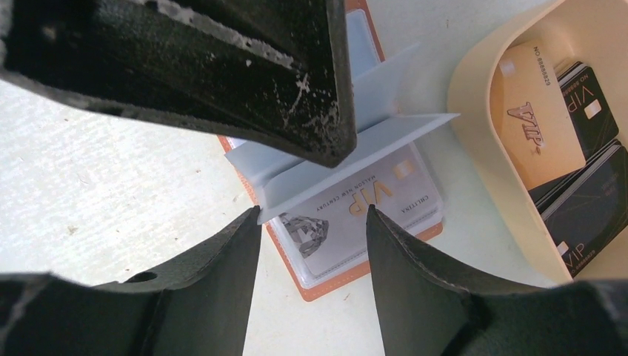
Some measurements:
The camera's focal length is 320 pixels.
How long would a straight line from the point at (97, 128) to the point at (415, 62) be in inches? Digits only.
7.2
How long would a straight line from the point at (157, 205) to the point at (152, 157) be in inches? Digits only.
1.1
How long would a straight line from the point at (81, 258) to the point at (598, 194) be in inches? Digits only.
12.9
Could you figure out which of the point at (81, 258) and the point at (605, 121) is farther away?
point at (605, 121)
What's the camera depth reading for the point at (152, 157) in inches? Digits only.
6.9
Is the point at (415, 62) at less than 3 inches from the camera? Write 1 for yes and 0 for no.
0
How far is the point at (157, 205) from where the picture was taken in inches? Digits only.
7.1
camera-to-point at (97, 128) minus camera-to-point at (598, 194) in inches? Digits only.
-1.8
